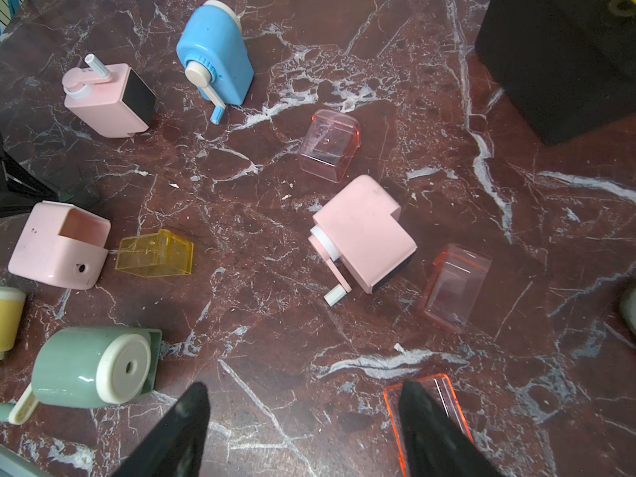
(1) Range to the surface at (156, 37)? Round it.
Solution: 42 cm.
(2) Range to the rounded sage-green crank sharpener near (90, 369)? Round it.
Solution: 21 cm.
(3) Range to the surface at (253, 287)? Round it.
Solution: 29 cm.
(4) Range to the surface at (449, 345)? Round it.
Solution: 26 cm.
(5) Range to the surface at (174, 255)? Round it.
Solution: 28 cm.
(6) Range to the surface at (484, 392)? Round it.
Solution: 25 cm.
